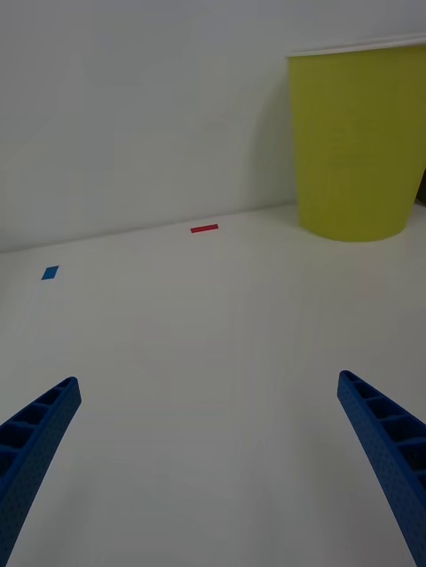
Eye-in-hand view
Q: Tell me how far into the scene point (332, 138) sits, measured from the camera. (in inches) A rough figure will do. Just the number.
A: 16
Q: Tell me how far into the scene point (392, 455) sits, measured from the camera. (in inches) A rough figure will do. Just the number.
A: 4
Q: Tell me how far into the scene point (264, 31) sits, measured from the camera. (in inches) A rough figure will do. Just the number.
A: 19
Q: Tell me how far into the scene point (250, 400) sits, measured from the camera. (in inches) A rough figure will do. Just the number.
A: 11
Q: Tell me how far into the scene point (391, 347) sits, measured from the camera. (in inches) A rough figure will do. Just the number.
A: 13
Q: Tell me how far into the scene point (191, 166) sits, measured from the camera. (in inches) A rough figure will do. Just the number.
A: 22
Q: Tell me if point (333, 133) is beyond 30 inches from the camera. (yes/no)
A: no
